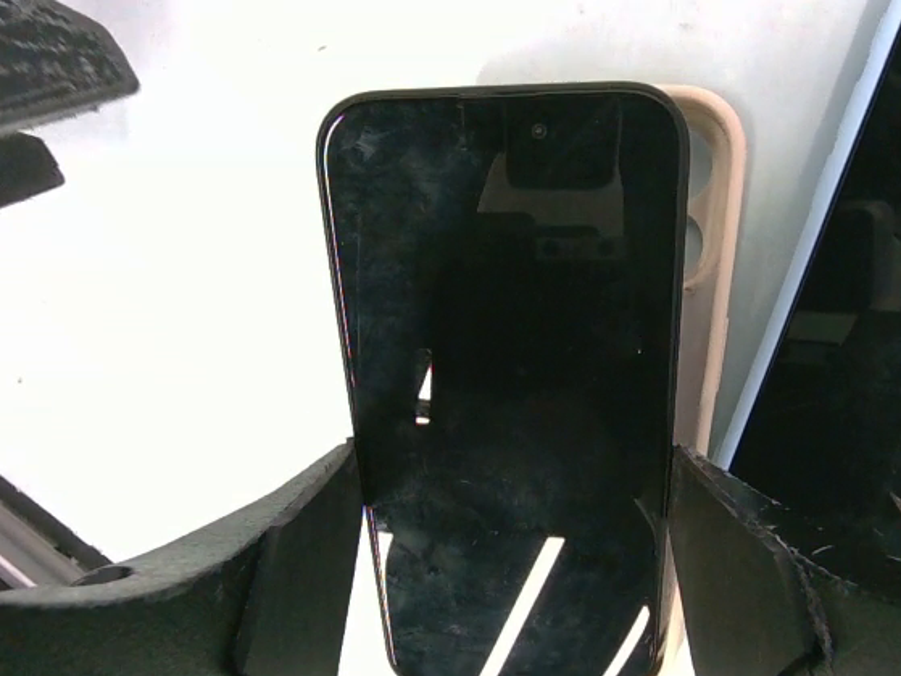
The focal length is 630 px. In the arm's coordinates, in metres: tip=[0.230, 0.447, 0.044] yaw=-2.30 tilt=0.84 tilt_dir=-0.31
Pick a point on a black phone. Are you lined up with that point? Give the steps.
Black phone: at (506, 225)
Spot straight below the gripper: (517, 462)
Offset right in the image ~ 0.009 m
Offset up in the image ~ 0.052 m
Image right, in the arm's axes = (cos(yaw), sin(yaw)) = (cos(-2.30), sin(-2.30)) = (-0.666, -0.746)
Image up, in the arm's axes = (-sin(yaw), cos(yaw)) = (0.746, -0.666)
Move = offset right * image right + offset up * image up = 0.009 * (-0.666, -0.746) + 0.052 * (0.746, -0.666) = (0.033, -0.041) m
Target = tip + move = (0.230, 0.447) + (0.033, -0.041) = (0.263, 0.406) m
Length of the move = sqrt(0.033**2 + (-0.041)**2) = 0.053 m
Lined up (within 0.02 m)? 0.053 >= 0.02, so no
